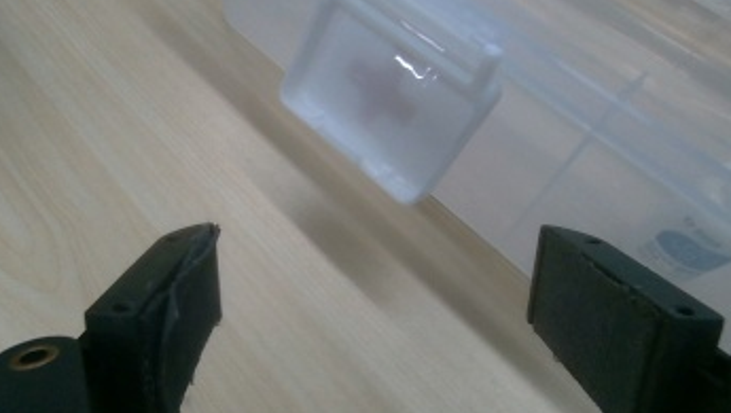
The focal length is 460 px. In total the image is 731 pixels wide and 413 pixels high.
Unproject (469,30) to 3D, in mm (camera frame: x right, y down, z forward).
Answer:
(28, -48, 129)

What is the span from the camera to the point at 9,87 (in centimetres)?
23.0

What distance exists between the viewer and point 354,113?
0.17 metres

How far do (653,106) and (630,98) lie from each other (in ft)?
0.04

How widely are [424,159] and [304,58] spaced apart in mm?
60

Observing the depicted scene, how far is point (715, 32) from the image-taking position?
0.28 m

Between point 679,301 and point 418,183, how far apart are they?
9.1 centimetres

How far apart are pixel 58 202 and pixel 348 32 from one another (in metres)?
0.15

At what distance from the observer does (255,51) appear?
25.4 centimetres

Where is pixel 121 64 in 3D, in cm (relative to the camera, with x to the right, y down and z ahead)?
(-13.3, -7.7, 24.3)

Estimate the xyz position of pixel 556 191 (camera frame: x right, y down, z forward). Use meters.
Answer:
(0.078, -0.006, 0.195)

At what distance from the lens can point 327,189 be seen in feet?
0.71

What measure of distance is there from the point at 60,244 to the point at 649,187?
0.23 m

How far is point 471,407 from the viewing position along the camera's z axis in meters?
0.18

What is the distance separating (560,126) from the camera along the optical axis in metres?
0.17

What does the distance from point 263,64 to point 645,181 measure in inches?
7.35

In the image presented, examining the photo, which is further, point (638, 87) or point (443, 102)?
point (638, 87)

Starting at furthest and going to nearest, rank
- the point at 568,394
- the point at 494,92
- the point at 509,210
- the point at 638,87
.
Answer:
the point at 638,87 > the point at 509,210 > the point at 568,394 > the point at 494,92

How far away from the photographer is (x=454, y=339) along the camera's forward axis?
18.7cm

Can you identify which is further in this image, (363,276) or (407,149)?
(363,276)

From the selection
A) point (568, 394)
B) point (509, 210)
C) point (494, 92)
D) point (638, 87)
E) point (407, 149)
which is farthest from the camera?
point (638, 87)

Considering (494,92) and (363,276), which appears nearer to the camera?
(494,92)

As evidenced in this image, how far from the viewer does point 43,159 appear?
0.695 feet
